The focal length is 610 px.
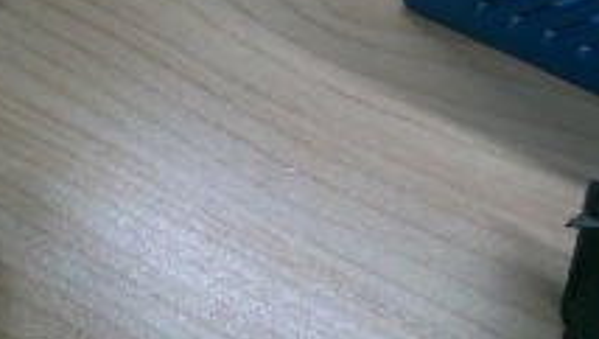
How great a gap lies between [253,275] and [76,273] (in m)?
0.03

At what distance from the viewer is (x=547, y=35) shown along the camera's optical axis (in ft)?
0.38

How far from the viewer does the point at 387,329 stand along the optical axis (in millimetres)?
100

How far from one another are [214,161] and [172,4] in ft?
0.12

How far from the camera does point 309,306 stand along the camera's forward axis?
100 mm

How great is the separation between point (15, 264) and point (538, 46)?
10.2 centimetres

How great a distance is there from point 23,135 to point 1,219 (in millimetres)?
17

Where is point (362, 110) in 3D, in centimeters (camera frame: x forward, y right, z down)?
(11.7, 1.1, -1.1)

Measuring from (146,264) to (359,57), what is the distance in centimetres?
5.8

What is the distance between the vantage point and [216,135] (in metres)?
0.11

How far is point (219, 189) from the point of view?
4.19 inches

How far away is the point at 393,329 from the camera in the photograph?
100 mm

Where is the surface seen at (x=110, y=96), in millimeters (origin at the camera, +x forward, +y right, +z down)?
(112, -36, -14)

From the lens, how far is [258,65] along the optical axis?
0.12 m

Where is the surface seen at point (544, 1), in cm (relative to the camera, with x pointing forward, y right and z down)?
(11.1, 4.2, -2.9)

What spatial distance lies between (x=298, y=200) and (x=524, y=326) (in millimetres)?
41

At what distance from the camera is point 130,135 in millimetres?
109

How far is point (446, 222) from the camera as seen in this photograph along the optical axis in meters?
0.11

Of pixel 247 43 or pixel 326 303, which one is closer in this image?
pixel 326 303
